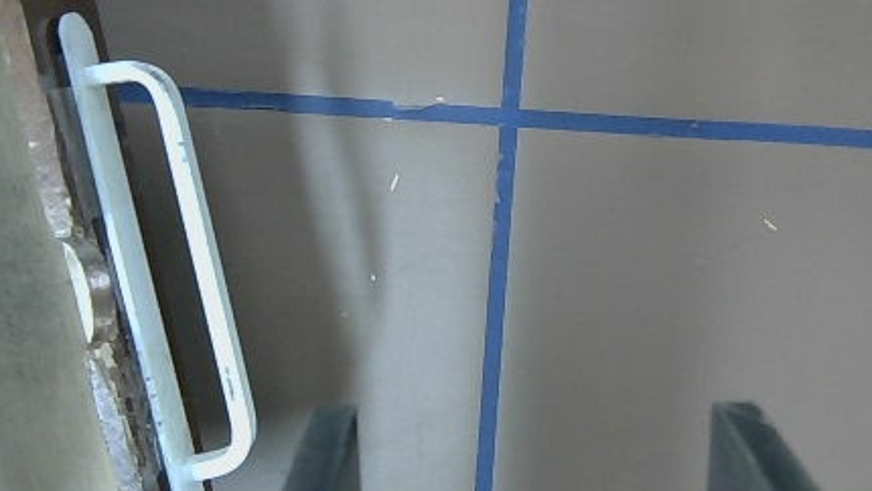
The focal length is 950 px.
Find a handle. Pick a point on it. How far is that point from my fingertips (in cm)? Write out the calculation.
Where the fingertips would meet: at (536, 454), depth ≈ 15.9 cm
Handle: at (189, 469), depth ≈ 36.8 cm
Ahead = object depth − fingertip depth = 36.8 − 15.9 = 20.9 cm
Right of the fingertips ≈ -12.0 cm
Down from the fingertips ≈ 5.7 cm
Total distance = √(ahead² + right² + down²) = √(20.9² + (-12.0)² + 5.7²) = 24.8 cm
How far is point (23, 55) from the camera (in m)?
0.323
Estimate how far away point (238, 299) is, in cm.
52.0
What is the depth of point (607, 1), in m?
0.496
